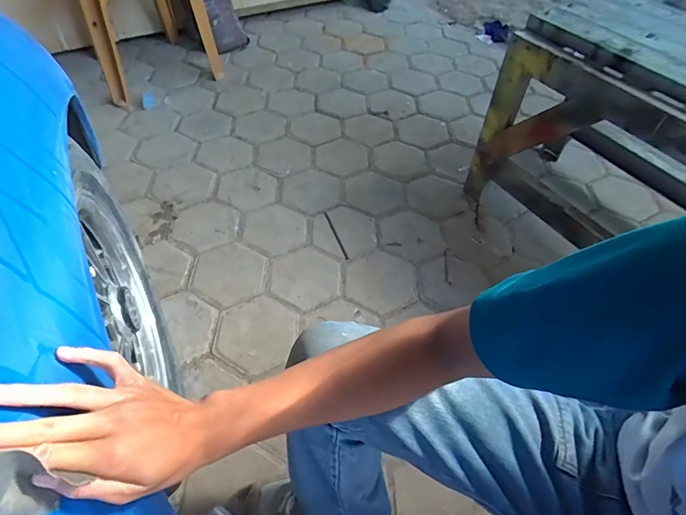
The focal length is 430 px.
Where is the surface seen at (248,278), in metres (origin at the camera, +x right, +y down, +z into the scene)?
(-0.254, 0.057, 1.155)

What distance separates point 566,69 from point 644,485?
81.5cm

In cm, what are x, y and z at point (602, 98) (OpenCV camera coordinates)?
(52.1, -31.8, 86.4)

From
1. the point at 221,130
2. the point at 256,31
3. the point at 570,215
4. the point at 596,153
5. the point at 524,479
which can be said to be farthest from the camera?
the point at 256,31

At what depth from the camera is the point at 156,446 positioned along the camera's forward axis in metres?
0.33

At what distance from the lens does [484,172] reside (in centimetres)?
125.8

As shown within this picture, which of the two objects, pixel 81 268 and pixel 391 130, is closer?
pixel 81 268

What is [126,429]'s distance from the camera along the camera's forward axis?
0.32 metres

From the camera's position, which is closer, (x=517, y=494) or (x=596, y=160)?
(x=517, y=494)

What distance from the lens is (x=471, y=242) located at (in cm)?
124.5

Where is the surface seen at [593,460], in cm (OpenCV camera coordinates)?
(27.2, 22.0, 46.8)

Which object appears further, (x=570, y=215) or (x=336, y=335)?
(x=570, y=215)

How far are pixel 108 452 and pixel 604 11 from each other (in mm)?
1150

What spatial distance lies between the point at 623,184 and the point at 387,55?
3.681 feet

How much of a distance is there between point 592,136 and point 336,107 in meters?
0.90

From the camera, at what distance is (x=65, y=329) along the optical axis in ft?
1.13

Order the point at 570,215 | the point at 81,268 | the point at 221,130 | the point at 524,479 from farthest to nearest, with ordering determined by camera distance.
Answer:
the point at 221,130, the point at 570,215, the point at 524,479, the point at 81,268

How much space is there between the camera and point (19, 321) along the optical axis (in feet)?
1.02

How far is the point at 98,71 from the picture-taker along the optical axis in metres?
1.67

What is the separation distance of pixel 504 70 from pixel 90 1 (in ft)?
4.36

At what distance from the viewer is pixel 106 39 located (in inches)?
58.84

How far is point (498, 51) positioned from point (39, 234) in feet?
6.78

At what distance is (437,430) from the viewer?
452 mm
